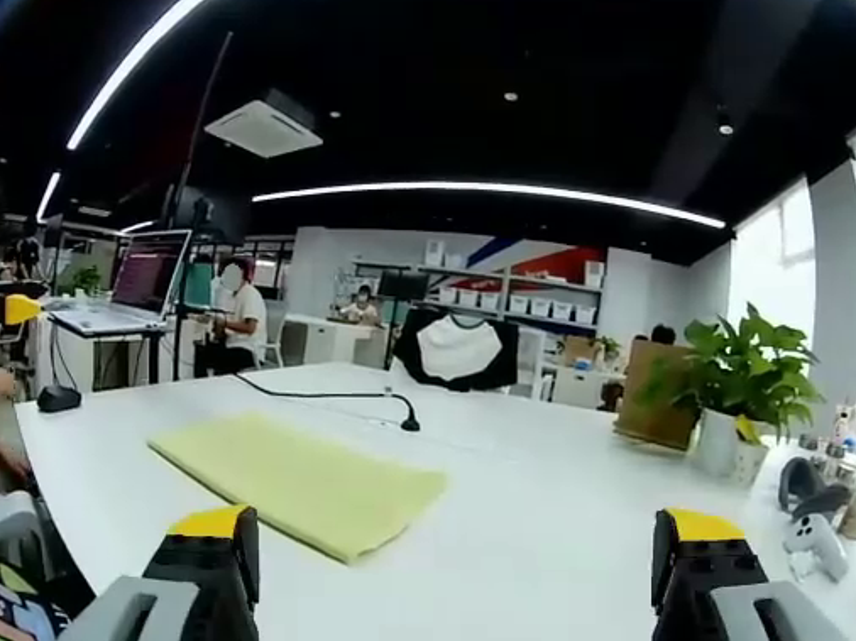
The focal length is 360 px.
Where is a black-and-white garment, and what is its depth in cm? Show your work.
Pixel: (447, 352)
Edges: (398, 341), (516, 363)
Size in the image = sqrt((516 - 398)^2 + (363 - 341)^2) = 120 px
Actual size ≈ 45.6 cm
Depth = focal length * actual size / size in the image = 360 * 45.6 / 120 = 136.8 cm
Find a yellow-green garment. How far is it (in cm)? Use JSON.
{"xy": [342, 501], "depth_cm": 35.8}
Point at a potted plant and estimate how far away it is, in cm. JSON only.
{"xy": [743, 371], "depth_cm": 52.5}
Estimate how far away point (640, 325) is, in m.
4.775
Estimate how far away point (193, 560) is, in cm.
6.1
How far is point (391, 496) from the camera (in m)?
0.393
